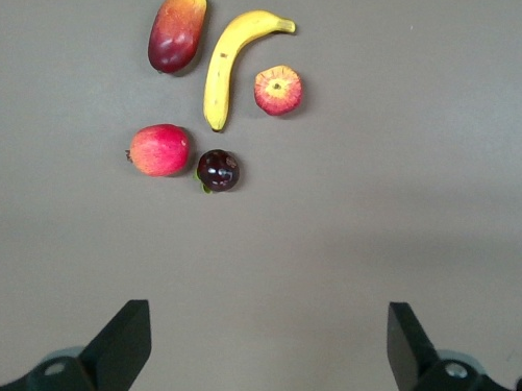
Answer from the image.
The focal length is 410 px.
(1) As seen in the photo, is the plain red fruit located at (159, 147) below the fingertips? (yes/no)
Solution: no
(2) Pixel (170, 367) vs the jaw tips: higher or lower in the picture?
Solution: lower
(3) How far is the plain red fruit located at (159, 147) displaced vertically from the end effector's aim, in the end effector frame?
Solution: 59 mm up
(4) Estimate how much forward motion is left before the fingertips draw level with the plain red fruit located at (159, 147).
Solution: approximately 390 mm
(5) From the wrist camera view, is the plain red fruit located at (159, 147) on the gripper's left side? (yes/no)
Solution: yes
